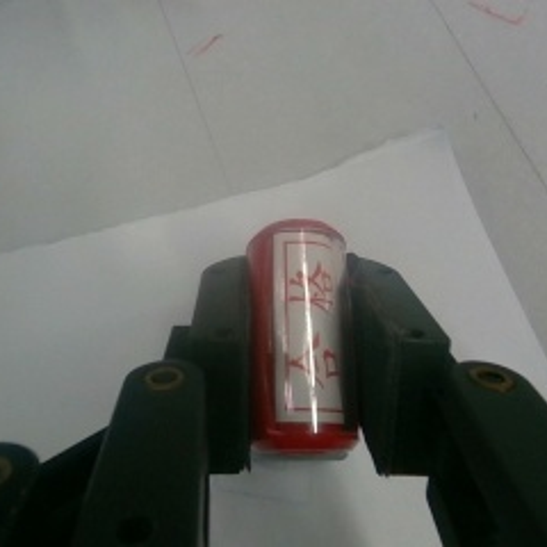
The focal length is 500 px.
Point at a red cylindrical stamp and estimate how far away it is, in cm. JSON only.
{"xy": [304, 425], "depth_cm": 8.0}
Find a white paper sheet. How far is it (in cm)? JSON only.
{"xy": [46, 317], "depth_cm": 13.2}
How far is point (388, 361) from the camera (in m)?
0.07
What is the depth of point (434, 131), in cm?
15.6
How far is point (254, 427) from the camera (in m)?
0.08
